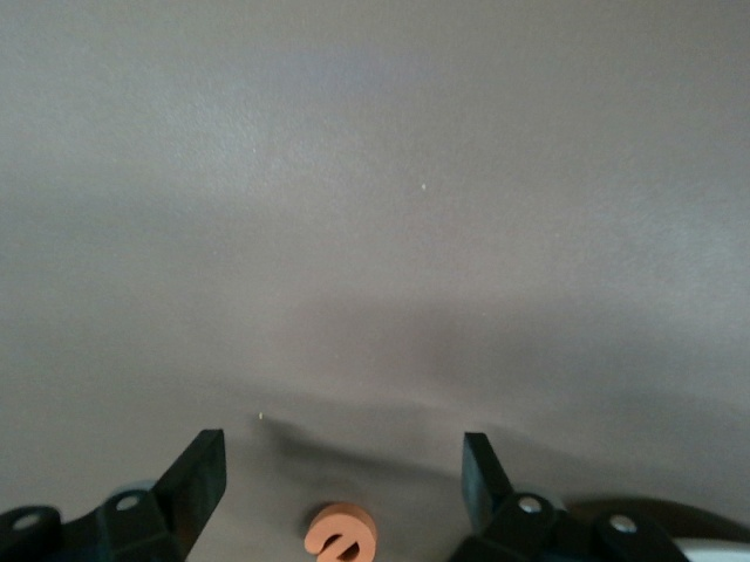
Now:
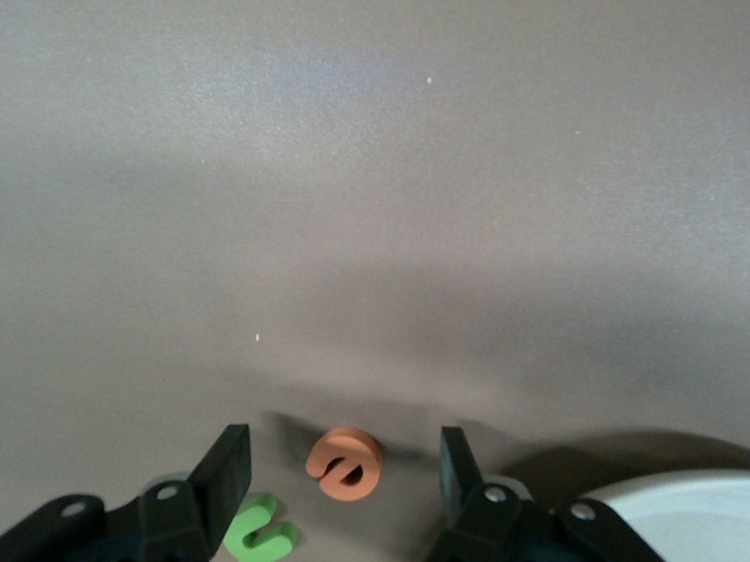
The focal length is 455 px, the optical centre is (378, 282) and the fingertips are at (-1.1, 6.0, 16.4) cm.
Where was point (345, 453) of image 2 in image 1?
[342, 530]
